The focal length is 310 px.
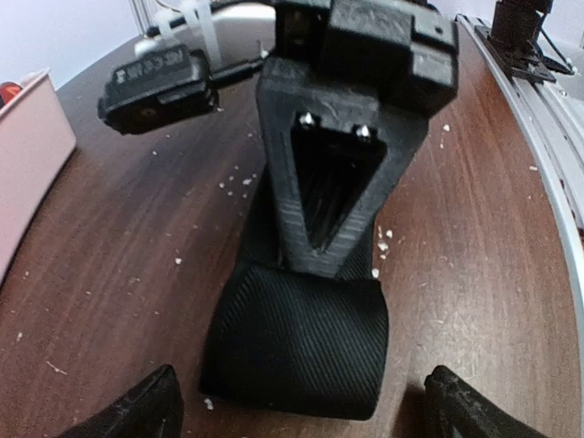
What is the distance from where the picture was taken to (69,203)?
7.38 inches

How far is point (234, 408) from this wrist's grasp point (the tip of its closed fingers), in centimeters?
3.1

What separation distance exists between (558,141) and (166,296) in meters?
0.297

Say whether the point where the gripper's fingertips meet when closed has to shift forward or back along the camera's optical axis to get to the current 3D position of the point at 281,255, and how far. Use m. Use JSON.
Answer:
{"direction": "forward", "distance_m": 0.022}

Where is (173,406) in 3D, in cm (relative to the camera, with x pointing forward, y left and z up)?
(7.9, 3.9, -5.5)

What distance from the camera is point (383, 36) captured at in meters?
0.078

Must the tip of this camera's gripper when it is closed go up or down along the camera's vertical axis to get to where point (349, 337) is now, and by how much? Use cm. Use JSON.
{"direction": "up", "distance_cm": 2.3}

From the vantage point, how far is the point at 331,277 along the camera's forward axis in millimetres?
111

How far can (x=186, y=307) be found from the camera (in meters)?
0.130

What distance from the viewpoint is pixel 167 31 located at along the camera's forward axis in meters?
0.100

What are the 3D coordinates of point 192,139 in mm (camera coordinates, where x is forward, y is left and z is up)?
(215, 81, 67)

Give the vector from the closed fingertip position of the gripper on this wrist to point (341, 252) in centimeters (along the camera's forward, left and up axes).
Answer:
(1.7, -1.4, 4.4)

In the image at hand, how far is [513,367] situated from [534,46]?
40.4cm

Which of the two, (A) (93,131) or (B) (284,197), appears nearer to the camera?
(B) (284,197)

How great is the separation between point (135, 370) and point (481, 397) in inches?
5.14

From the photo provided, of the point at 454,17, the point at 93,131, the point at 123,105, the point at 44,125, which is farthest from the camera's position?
the point at 454,17

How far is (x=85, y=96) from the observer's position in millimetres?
341

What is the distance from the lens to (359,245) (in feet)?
0.377

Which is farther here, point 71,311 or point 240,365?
point 71,311

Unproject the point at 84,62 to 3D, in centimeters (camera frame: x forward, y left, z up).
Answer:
(48.7, 46.8, 36.0)

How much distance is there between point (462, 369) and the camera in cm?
10.1

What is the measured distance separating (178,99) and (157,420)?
0.115 meters

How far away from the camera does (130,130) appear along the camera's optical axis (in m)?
0.126

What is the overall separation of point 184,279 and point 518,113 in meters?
0.284

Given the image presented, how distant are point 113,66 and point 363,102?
524 mm

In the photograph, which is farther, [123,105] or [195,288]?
[195,288]

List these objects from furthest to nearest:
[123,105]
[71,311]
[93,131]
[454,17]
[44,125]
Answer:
[454,17] → [93,131] → [44,125] → [71,311] → [123,105]
